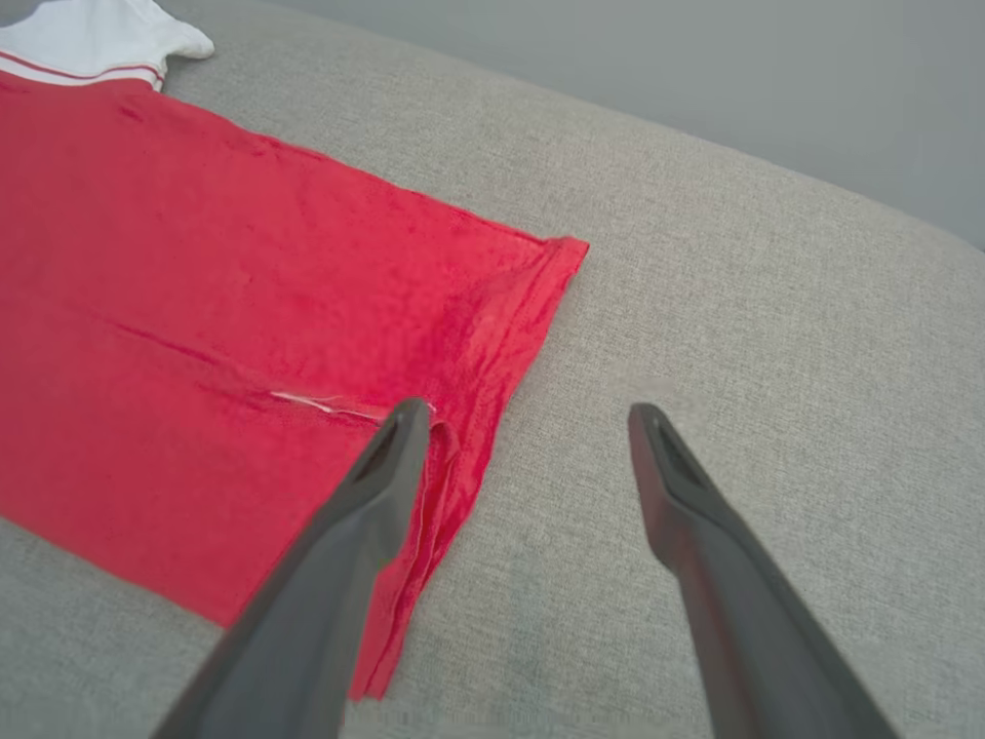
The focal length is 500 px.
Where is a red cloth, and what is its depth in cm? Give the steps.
Position in the image: (183, 273)
Edge pixels: (55, 543), (239, 128)
Size in pixels = sqrt((239 - 55)**2 + (543 - 128)**2) = 454 px
Real size ~ 23.4 cm
Distance from the camera = focal length * real size / size in pixels = 500 * 23.4 / 454 = 25.8 cm
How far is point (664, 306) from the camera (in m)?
0.279
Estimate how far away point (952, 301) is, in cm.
32.0
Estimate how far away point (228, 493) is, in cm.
21.1
